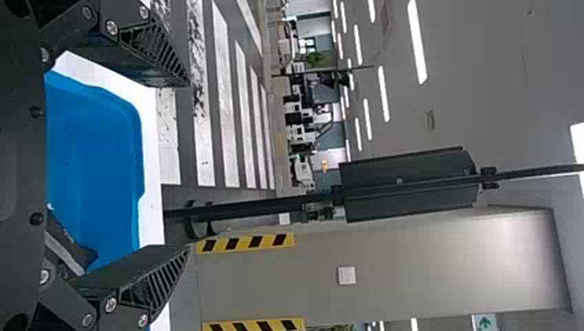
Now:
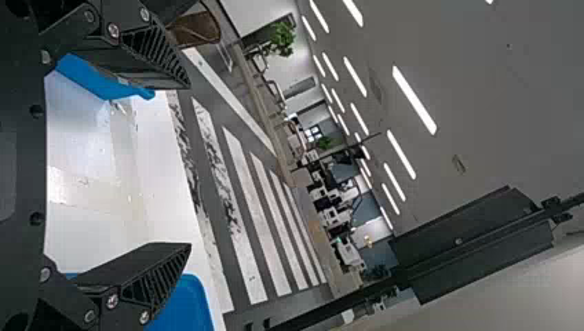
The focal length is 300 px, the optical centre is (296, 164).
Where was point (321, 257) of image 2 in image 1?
[276, 166]
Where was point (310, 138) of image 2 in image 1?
[302, 49]
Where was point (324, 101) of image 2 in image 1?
[329, 13]
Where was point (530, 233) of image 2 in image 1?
[460, 191]
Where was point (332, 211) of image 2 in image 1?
[300, 129]
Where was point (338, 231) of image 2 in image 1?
[299, 148]
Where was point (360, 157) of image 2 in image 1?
[344, 85]
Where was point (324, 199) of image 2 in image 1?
[296, 114]
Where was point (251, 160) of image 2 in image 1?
[234, 49]
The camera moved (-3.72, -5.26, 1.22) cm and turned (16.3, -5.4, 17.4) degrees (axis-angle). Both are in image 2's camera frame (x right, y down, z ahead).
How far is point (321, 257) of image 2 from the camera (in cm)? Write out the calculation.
Same point in image 1: (276, 166)
Lens distortion: small
Corrected for the turn = (276, 166) rotated by (-16.3, 5.4, -17.4) degrees = (319, 254)
Disparity in y = 254 - 257 = -3 px, too small to triangulate
Estimated depth: about 702.2 cm
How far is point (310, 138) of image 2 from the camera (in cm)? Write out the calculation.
Same point in image 1: (302, 49)
Lens distortion: small
Corrected for the turn = (302, 49) rotated by (-16.3, 5.4, -17.4) degrees = (309, 137)
Disparity in x = 309 - 310 = -1 px, too small to triangulate
Estimated depth: about 684.8 cm
